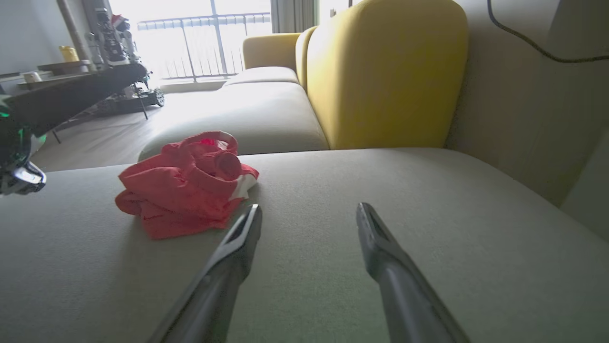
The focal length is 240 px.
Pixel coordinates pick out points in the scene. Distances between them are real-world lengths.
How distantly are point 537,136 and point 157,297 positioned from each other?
0.64 metres

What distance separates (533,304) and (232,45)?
369.7 cm

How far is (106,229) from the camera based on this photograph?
0.951 ft

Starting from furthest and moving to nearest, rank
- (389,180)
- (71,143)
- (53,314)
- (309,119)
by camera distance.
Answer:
(71,143) > (309,119) > (389,180) > (53,314)

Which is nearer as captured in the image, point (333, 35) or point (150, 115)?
point (333, 35)

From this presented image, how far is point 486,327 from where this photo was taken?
0.18 meters

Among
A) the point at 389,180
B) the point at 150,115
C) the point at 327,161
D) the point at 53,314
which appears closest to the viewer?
the point at 53,314

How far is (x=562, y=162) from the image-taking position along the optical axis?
0.45 meters

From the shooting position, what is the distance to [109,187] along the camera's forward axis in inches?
15.09

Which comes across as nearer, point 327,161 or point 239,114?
point 327,161

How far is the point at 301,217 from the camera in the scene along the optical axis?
0.30 m

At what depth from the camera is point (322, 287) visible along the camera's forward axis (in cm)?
21.7

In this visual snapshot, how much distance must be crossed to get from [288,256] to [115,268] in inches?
7.10

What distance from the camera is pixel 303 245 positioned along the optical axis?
258mm

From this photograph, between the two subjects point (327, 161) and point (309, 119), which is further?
point (309, 119)

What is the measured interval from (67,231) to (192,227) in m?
0.18

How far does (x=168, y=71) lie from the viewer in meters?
3.26

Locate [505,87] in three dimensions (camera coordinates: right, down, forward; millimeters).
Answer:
(385, -157, 439)

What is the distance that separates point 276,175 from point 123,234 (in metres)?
0.22

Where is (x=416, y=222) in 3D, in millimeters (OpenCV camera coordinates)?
(137, 63, 287)

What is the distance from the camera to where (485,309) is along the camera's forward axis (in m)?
0.19

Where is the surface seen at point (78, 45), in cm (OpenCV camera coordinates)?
(-239.1, -131.3, 237.5)

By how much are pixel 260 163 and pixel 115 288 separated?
26.8cm
